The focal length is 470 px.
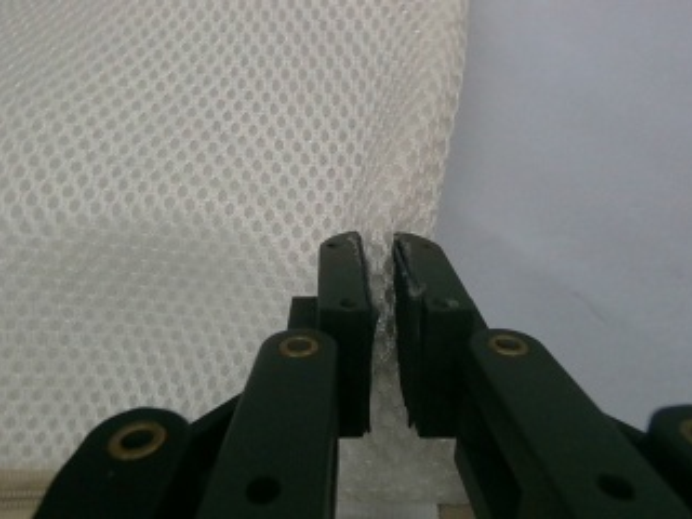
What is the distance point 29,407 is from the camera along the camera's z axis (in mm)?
117

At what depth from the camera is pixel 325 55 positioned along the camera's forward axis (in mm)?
165

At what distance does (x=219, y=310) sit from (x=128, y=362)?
0.026m

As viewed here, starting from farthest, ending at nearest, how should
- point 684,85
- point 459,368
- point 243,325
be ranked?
1. point 684,85
2. point 243,325
3. point 459,368

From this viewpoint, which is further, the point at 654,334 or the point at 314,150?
the point at 314,150

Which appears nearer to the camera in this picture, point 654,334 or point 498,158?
point 654,334

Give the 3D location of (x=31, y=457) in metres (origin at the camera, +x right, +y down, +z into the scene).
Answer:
(-0.074, 0.046, 0.110)

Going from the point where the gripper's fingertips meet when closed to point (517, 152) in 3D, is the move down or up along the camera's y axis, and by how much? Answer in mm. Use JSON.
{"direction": "up", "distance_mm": 40}

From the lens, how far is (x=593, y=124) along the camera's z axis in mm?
145

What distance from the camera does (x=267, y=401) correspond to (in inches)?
2.40

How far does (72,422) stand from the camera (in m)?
0.115

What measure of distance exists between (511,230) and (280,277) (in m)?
0.068

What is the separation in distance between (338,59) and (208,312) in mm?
99

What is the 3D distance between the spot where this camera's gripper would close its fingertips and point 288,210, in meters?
0.040

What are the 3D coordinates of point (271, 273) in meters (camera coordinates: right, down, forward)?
(-0.020, 0.004, 0.125)

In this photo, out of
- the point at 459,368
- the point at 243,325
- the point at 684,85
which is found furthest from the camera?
the point at 684,85

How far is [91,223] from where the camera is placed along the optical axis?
139mm

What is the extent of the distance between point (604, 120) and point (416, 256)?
0.315 feet

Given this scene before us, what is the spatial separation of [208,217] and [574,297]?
10.4cm

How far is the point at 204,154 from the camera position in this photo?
14.9cm

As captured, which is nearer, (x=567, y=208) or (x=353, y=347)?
(x=353, y=347)

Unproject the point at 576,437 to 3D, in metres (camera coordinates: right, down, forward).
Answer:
(0.027, 0.021, 0.054)

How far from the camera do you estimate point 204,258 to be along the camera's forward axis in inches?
5.07

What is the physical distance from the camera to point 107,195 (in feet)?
0.471

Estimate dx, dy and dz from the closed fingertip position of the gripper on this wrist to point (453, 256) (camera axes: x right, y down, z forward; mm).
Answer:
(21, -7, 24)

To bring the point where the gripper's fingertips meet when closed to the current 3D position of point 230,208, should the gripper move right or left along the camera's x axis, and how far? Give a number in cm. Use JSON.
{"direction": "left", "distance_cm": 4.3}

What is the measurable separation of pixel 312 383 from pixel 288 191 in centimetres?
8.4
